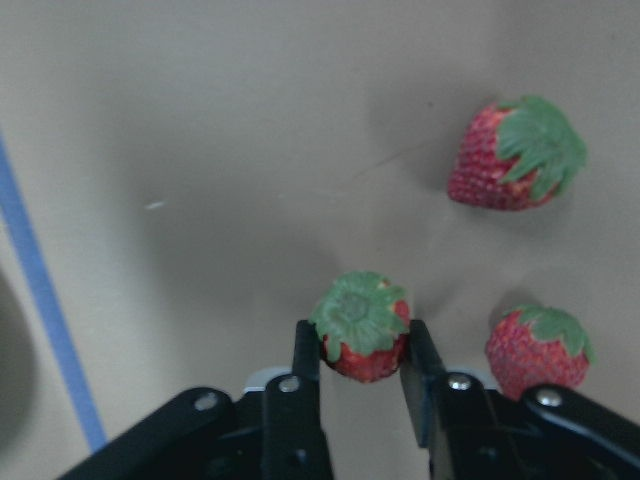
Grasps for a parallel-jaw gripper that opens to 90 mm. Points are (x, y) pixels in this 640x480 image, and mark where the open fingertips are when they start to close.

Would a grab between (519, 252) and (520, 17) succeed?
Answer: Yes

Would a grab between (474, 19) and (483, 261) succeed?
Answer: Yes

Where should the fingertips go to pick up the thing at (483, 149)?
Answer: [[437, 229], [573, 71]]

